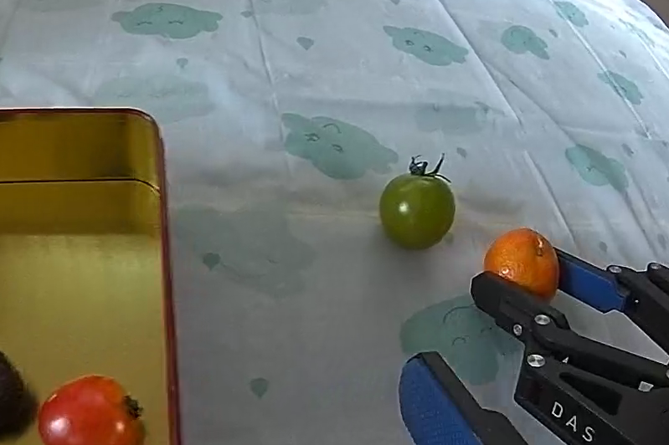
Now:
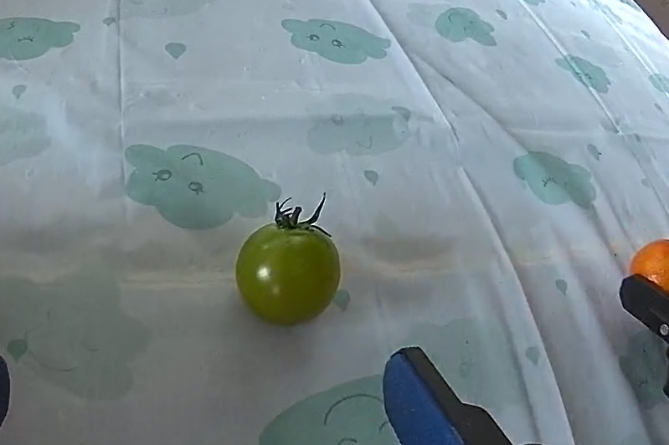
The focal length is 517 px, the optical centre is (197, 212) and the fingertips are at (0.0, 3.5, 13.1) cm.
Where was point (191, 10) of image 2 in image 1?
[311, 11]
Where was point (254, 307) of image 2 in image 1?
[393, 234]
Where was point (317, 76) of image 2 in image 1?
[416, 73]
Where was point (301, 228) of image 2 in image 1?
[428, 176]
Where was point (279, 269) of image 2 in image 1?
[415, 205]
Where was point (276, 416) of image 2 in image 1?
[410, 317]
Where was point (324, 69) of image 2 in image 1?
[420, 68]
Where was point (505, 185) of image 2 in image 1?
[559, 167]
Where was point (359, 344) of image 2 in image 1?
[462, 270]
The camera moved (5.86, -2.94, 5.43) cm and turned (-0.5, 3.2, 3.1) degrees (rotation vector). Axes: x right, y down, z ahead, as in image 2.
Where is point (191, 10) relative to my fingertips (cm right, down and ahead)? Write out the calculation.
Same point in image 1: (311, 11)
Lens distortion: too large to triangulate
Estimated depth ≈ 29.7 cm
Right of the camera ≈ -0.4 cm
Down from the camera ≈ -12.3 cm
Offset = (right, down, depth) - fingertips = (-0.4, -12.3, 29.7) - (0.0, 3.5, 13.1) = (-0.4, -15.8, 16.6) cm
Is that point where the fingertips would close? no
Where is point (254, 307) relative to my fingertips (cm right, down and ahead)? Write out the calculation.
Same point in image 1: (393, 234)
Lens distortion: too large to triangulate
Estimated depth ≈ 17.3 cm
Right of the camera = (x - centre x) × depth / focal length = (254 - 197) × 17.3 / 517 = 1.9 cm
Down from the camera = (y - centre y) × depth / focal length = (307 - 212) × 17.3 / 517 = 3.2 cm
Offset = (right, down, depth) - fingertips = (1.9, 3.2, 17.3) - (0.0, 3.5, 13.1) = (1.9, -0.3, 4.2) cm
Is that point where the fingertips would close? no
